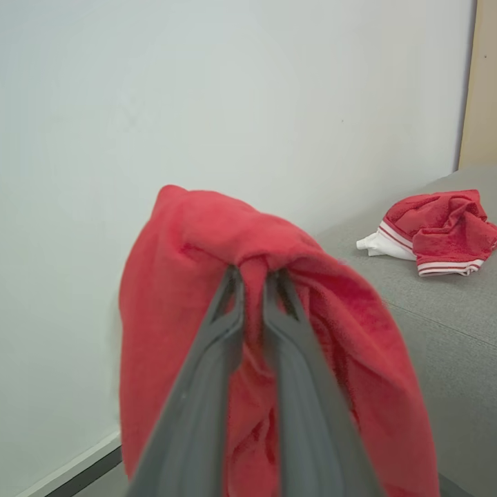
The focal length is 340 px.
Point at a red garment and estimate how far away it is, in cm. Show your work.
Position in the image: (437, 223)
Edge pixels: (415, 255), (479, 199)
Apparent size = √((479 - 415)² + (255 - 199)²) = 85 px
True size ≈ 11.5 cm
Distance = focal length · true size / apparent size = 340 · 11.5 / 85 = 46.0 cm
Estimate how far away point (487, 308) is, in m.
0.425
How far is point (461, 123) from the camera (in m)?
1.246
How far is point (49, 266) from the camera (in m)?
0.461
